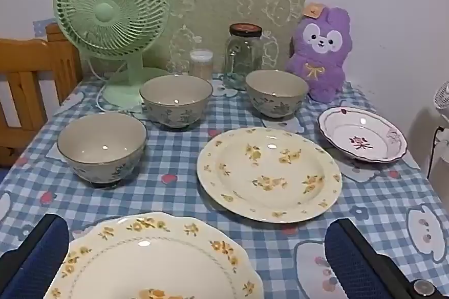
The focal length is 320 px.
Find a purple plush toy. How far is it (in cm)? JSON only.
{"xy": [323, 39], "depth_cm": 62.9}
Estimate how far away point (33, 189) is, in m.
0.420
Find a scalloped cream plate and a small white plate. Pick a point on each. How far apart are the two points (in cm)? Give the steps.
Scalloped cream plate: at (269, 175), depth: about 45.4 cm
Small white plate: at (366, 136), depth: about 54.0 cm
Offset in the image plane: about 22.4 cm
Depth offset = 54.0 - 45.4 = 8.6 cm
Distance = sqrt(offset in the image plane^2 + depth offset^2) = sqrt(22.4^2 + 8.6^2) = 24.0 cm
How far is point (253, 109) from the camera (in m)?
0.633
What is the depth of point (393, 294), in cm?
6.4
